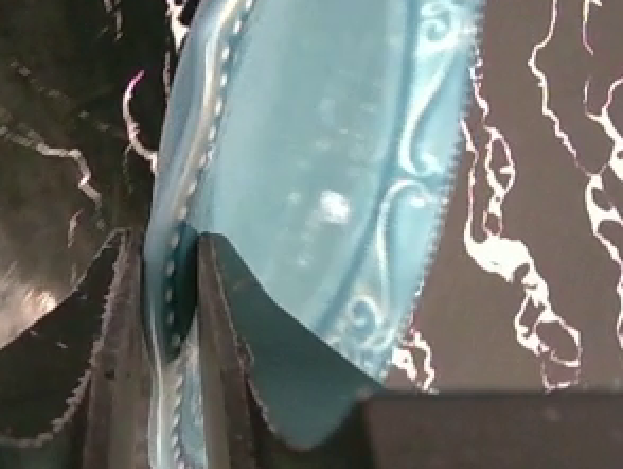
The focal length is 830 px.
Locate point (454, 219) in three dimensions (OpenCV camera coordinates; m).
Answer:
(0.053, -0.006, 0.329)

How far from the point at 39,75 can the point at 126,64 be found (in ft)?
0.093

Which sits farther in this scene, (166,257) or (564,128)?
(564,128)

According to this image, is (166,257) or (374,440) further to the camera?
(166,257)

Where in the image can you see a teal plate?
(342,90)

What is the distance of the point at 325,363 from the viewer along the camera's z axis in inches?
3.51

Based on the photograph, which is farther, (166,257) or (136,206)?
(136,206)

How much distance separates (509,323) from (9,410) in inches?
11.98

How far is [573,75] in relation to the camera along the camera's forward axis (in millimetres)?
330

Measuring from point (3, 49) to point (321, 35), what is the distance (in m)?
0.125

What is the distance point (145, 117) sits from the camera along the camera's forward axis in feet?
0.881

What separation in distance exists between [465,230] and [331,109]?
0.168m

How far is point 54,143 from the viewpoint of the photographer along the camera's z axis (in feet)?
0.851

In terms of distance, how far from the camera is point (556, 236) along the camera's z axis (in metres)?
0.351

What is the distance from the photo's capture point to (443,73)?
0.190 m

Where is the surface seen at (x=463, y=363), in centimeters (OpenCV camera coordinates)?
(5.9, 5.1, 35.3)

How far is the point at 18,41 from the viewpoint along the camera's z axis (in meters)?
0.244

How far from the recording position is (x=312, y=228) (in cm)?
18.7
